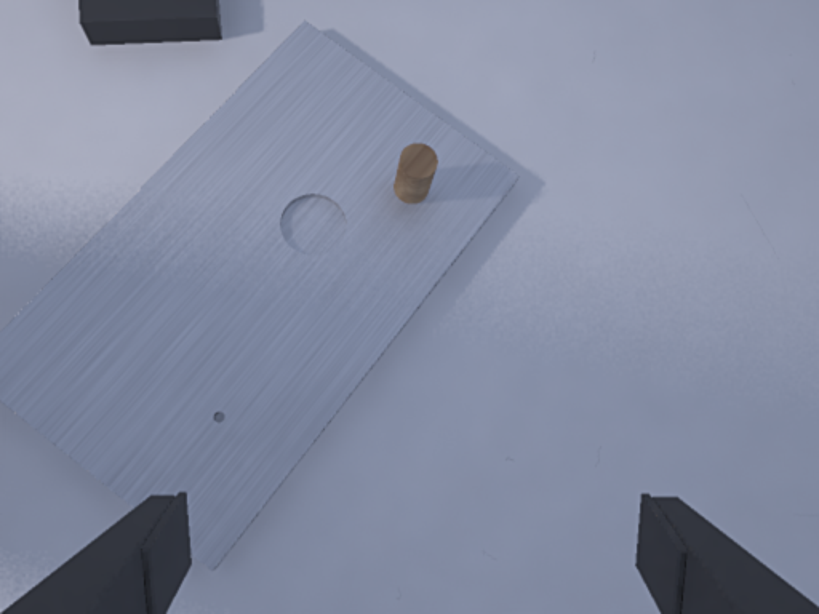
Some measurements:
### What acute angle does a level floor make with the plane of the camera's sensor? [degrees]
Approximately 16 degrees

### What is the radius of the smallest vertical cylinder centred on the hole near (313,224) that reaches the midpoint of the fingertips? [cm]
Approximately 12.6 centimetres

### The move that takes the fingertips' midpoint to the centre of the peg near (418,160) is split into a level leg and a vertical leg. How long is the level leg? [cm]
Approximately 14.3 centimetres

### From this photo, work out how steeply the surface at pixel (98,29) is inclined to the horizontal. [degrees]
Approximately 89 degrees

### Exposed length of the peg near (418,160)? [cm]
Approximately 2.7 centimetres

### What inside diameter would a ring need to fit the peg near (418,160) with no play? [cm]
Approximately 1.6 centimetres

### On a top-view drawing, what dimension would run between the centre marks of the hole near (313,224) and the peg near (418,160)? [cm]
Approximately 4.7 centimetres

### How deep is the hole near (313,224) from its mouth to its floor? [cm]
Approximately 0.4 centimetres

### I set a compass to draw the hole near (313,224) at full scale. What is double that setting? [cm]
Approximately 2.9 centimetres

